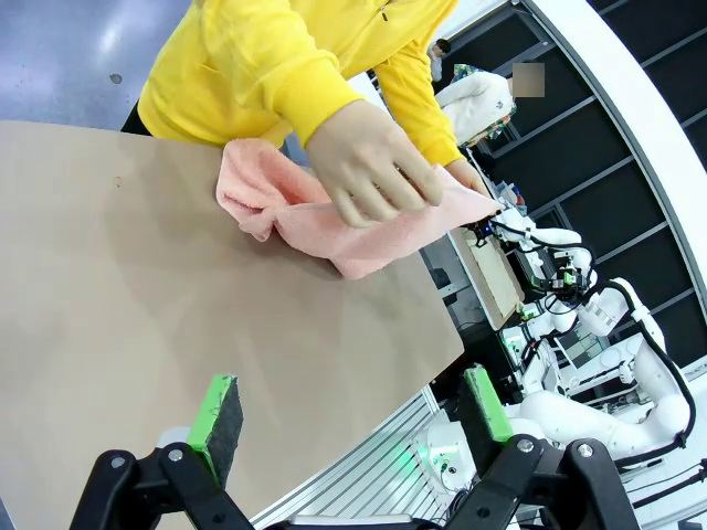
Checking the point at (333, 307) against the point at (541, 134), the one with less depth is the point at (333, 307).
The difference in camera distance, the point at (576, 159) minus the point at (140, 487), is 147.2in.
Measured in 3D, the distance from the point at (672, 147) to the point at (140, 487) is 185.4in.
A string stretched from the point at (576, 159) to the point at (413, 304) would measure 150.7in.
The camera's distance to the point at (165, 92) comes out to 24.4in.
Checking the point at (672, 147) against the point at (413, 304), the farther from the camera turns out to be the point at (672, 147).
